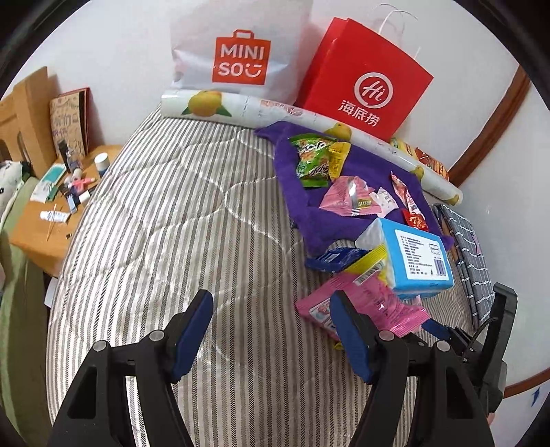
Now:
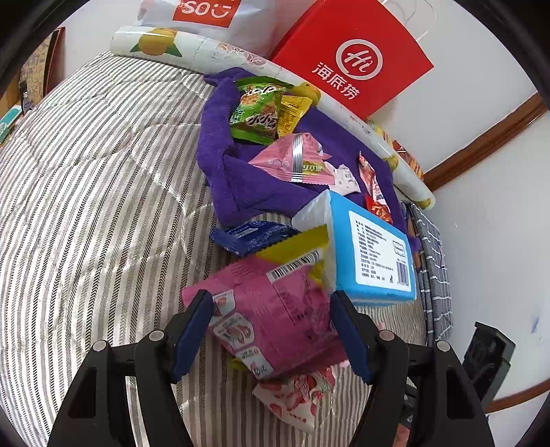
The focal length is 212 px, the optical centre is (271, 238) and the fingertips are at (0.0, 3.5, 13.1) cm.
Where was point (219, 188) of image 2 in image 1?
[307, 230]
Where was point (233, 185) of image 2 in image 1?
[316, 227]
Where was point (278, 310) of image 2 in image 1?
[365, 301]
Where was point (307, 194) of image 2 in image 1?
[364, 223]
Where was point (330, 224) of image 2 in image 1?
[385, 242]
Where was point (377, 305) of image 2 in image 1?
[426, 295]
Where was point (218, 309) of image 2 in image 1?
[328, 309]
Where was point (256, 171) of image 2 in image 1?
[329, 213]
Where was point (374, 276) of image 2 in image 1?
[419, 272]
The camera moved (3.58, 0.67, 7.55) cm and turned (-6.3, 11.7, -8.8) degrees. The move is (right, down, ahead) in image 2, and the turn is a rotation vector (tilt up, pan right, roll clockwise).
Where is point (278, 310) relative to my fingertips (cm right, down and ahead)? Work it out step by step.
Match in image 1: (365, 301)
Lens distortion: too large to triangulate
Depth by eye ≈ 10.5 cm
Right of the camera = (x - centre x) × depth / focal length = (278 - 271) × 10.5 / 212 = 0.3 cm
Down from the camera = (y - centre y) × depth / focal length = (310 - 238) × 10.5 / 212 = 3.6 cm
From the fingertips = (right, down, depth) - fingertips = (0.3, 3.6, 10.5) - (0.0, 3.5, 13.1) = (0.3, 0.1, -2.6) cm
Between the fingers? maybe
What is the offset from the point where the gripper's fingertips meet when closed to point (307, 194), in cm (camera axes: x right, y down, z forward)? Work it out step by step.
Match in image 1: (364, 223)
Lens distortion: small
Corrected for the turn = (364, 223) rotated by (6.3, -11.7, 8.8) degrees = (320, 212)
Disparity in y = 212 - 194 = 18 px
Pixels from centre = 212 - 238 = -26 px
Depth = (focal length × move down - pixels from centre × move ahead) / disparity = (212 × 0.67 - (-26) × 7.55) / 18 = (142.04 - (-196.3)) / 18 = 338.34 / 18 = 18.8 cm
Right of the camera = (x - centre x) × depth / focal length = (307 - 271) × 18.8 / 212 = 3.2 cm
Down from the camera = (y - centre y) × depth / focal length = (194 - 238) × 18.8 / 212 = -3.9 cm
From the fingertips = (right, down, depth) - fingertips = (3.2, -3.9, 18.8) - (0.0, 3.5, 13.1) = (3.2, -7.4, 5.7) cm
Between the fingers? no
